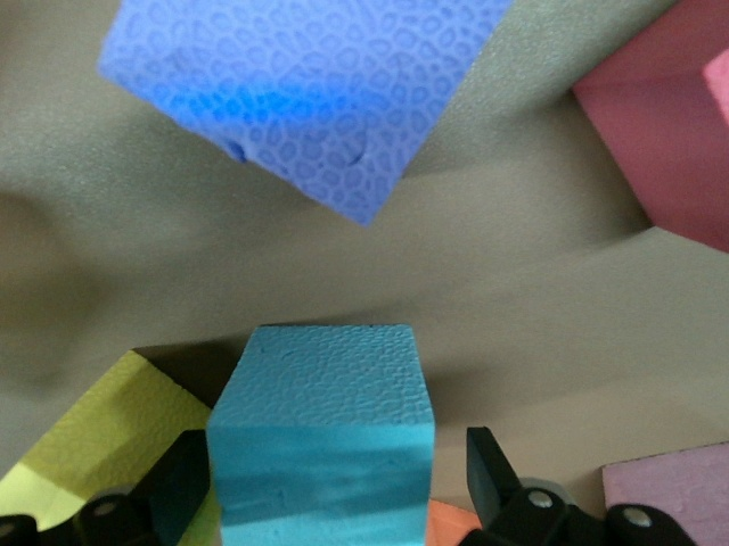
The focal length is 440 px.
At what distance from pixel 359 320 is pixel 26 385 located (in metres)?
0.135

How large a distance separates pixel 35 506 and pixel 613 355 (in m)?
0.196

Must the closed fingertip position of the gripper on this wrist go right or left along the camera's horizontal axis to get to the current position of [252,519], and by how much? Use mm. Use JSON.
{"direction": "left", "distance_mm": 20}

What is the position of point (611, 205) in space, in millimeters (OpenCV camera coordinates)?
(85, -24, 152)

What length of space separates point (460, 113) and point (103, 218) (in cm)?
12.6

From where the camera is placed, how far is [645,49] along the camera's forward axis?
0.117 meters

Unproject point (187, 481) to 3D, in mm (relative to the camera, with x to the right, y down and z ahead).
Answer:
(-54, 63, 132)

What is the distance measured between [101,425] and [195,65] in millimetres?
115

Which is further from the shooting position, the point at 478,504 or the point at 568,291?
the point at 568,291

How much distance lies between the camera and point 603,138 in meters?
0.142

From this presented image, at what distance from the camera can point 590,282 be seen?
162 mm

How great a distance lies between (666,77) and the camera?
9.4 centimetres

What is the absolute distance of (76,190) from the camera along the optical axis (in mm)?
147

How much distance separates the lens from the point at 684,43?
0.101 m

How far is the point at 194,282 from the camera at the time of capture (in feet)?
0.523

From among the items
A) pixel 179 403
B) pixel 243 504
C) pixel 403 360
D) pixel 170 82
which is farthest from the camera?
pixel 179 403

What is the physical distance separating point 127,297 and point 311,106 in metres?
0.118

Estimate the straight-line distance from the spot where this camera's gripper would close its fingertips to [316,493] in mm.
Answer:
47

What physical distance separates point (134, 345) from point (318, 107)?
0.428 feet

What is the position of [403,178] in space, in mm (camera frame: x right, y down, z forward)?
(12, -32, 148)

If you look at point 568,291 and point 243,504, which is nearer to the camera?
point 243,504

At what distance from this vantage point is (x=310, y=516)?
0.391 feet

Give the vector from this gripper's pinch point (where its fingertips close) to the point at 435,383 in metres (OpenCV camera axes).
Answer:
(0.038, -0.016, 0.012)

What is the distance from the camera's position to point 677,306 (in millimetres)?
165

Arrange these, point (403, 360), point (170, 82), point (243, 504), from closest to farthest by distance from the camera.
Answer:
point (170, 82) → point (243, 504) → point (403, 360)

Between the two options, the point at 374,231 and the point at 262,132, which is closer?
the point at 262,132

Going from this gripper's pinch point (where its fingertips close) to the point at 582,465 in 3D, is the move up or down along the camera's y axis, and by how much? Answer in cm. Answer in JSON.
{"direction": "down", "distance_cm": 2.4}
